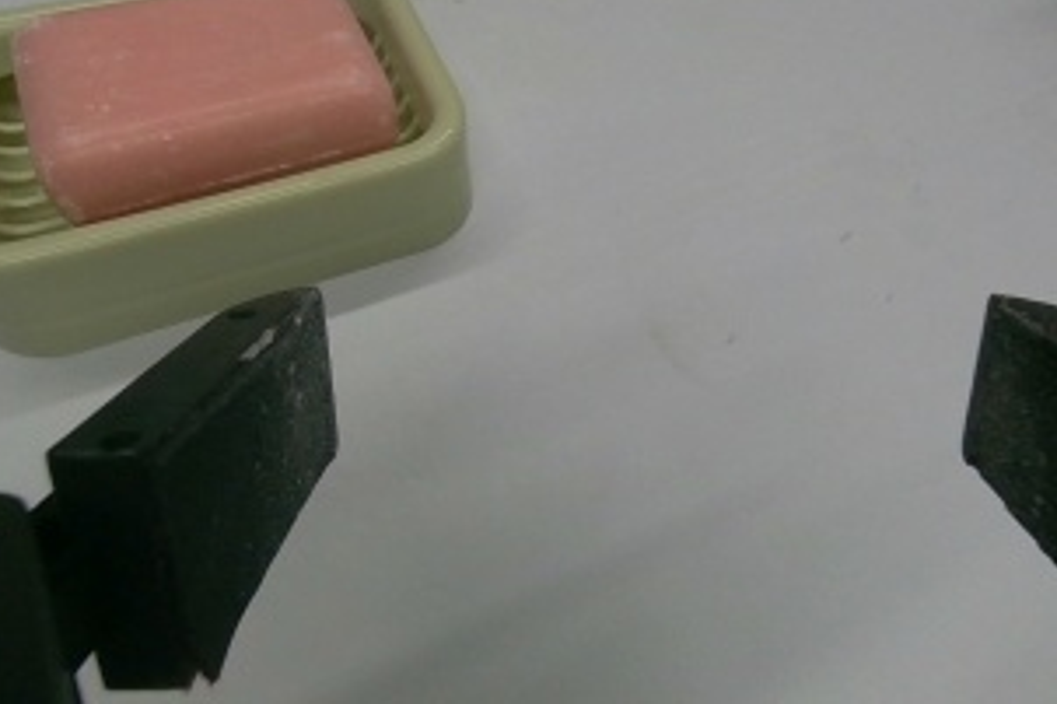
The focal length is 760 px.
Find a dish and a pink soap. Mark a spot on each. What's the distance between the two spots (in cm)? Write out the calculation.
Dish: pixel (187, 257), depth ≈ 17.0 cm
Pink soap: pixel (190, 82), depth ≈ 16.9 cm
Difference in the image plane ≈ 3.9 cm
Depth difference = 17.0 − 16.9 = 0.1 cm
Straight-line distance = √(difference in the image plane² + depth difference²) = √(3.9² + 0.1²) = 3.9 cm
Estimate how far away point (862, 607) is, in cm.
16.8
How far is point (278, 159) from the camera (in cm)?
17.5
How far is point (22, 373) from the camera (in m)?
0.174
